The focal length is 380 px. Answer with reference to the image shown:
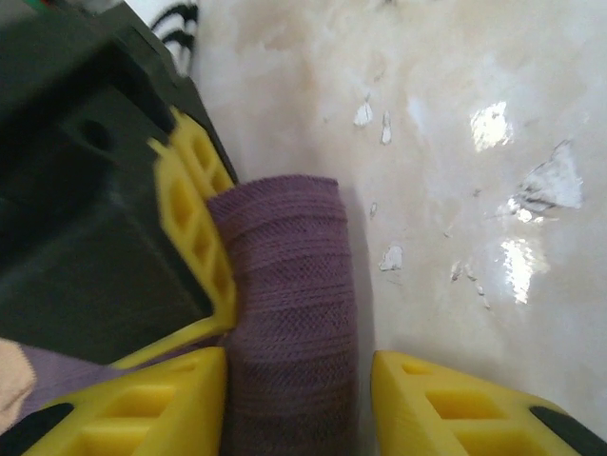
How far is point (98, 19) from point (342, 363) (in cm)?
9.1

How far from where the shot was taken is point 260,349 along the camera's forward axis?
9.1cm

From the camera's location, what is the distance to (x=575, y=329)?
0.08m

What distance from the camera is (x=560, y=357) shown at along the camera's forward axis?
0.08m

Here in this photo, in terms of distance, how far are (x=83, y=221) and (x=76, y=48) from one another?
28 mm

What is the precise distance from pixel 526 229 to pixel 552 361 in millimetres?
30

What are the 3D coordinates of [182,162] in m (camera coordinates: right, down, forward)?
(-0.028, -0.015, 0.086)

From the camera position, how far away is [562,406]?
0.261 feet

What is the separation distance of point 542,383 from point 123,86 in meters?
0.11

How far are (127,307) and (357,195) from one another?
0.07 metres

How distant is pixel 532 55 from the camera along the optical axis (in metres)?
0.10

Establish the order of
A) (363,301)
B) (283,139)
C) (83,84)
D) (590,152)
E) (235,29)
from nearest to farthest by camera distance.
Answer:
(83,84) → (590,152) → (363,301) → (283,139) → (235,29)

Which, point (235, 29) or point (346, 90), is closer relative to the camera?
point (346, 90)

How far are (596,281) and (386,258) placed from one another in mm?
48

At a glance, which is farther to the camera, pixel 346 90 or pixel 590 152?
pixel 346 90

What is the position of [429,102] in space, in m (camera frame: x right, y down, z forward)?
(0.037, -0.037, 0.110)

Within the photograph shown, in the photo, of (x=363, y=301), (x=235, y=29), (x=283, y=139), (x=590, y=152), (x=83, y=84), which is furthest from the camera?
(x=235, y=29)

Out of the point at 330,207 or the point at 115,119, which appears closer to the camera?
the point at 115,119

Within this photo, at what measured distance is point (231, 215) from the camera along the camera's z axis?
0.10 metres

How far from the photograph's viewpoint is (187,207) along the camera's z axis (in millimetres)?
80

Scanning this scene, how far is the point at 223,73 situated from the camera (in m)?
0.17

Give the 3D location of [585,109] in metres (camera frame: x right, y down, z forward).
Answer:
(0.066, -0.028, 0.088)

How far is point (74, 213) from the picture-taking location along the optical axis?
6.3 cm
